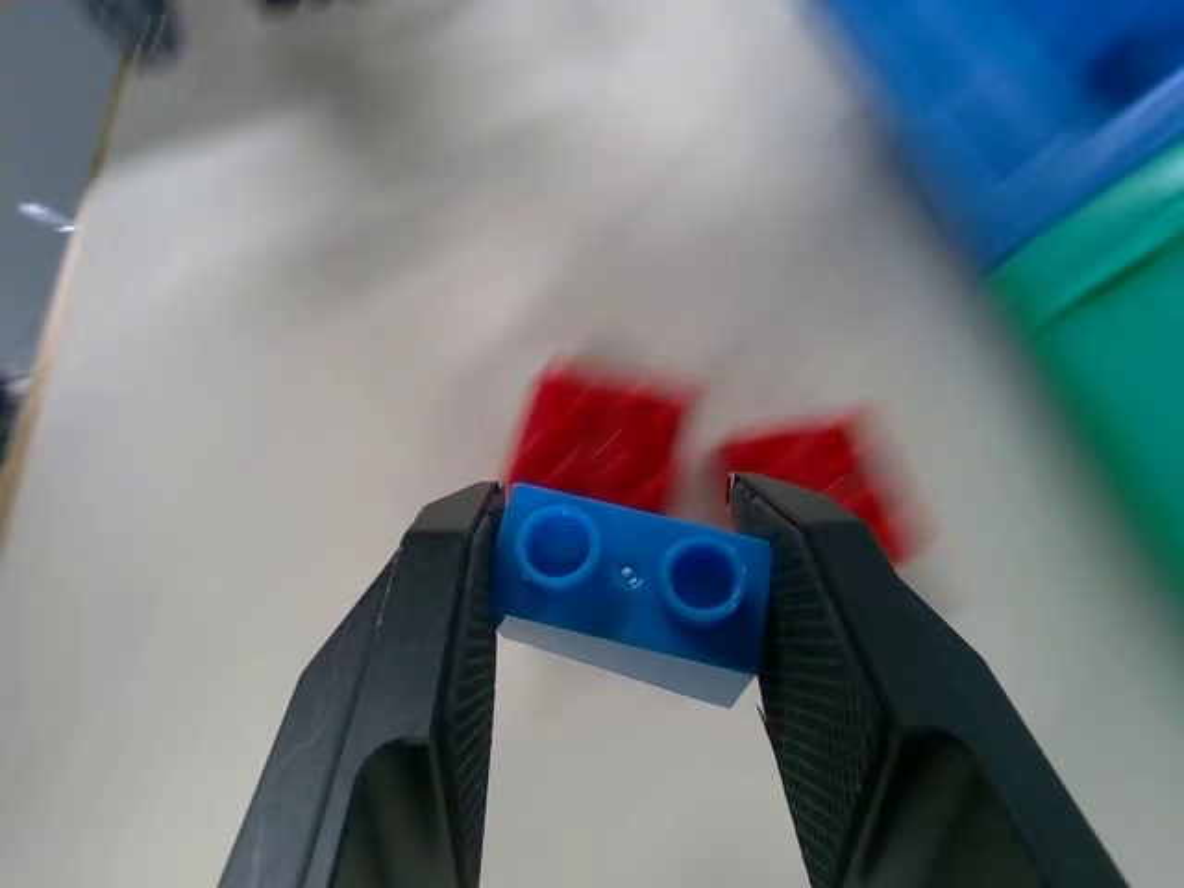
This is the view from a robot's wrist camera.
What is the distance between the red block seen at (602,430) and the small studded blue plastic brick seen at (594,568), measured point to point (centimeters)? Close to 5.5 centimeters.
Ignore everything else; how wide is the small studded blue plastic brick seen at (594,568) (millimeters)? I'd put it at 15 millimeters.
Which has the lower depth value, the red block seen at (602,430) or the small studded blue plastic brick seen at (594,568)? The closer one is the small studded blue plastic brick.
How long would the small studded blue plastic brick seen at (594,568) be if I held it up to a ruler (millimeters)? Somewhere around 32 millimeters.
